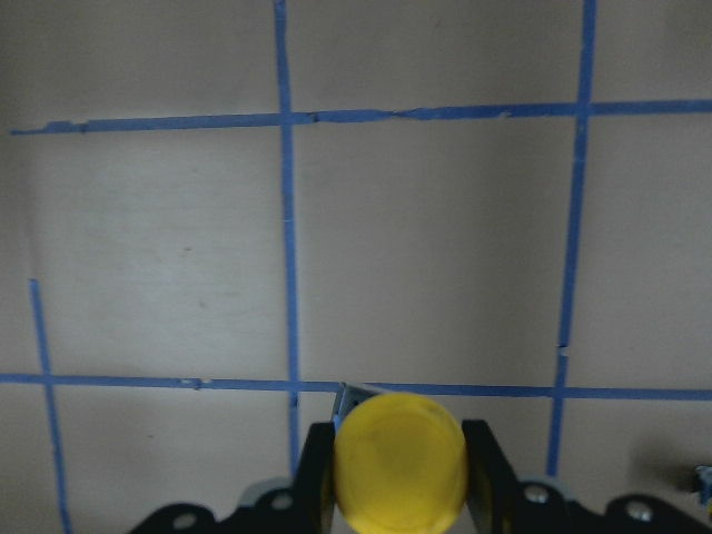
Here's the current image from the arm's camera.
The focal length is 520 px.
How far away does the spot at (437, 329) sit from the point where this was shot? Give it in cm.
Looks like 46.1 cm.
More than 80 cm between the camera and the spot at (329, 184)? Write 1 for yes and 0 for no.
0
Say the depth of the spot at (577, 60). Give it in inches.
Looks like 15.8 in.
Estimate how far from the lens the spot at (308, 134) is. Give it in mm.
It's 435 mm away.
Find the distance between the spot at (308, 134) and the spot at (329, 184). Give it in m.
About 0.045 m apart.
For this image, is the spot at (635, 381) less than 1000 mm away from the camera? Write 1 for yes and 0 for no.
1
